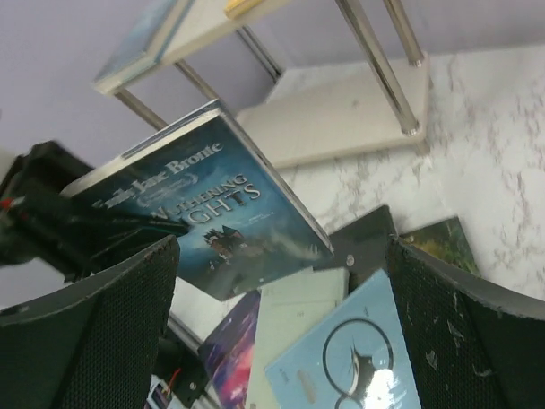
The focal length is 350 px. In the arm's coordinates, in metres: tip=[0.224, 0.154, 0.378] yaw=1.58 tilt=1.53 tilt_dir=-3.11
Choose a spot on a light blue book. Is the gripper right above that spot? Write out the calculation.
Light blue book: at (350, 363)
Where the gripper would land: (467, 377)
Offset right in the picture ≈ -0.117 m
Offset up in the picture ≈ 0.021 m
Picture right, in the arm's axes = (cos(yaw), sin(yaw)) = (cos(1.58), sin(1.58)) = (-0.009, 1.000)
Picture up, in the arm's axes = (-sin(yaw), cos(yaw)) = (-1.000, -0.009)
Move = offset right · picture right + offset up · picture up = -0.117 · (-0.009, 1.000) + 0.021 · (-1.000, -0.009) = (-0.020, -0.117) m
Goal = tip + move = (0.224, 0.154) + (-0.020, -0.117) = (0.204, 0.037) m
Distance to move = √((-0.020)² + (-0.117)²) = 0.119 m
Lined up (within 0.02 m)? 0.119 ≥ 0.02, so no
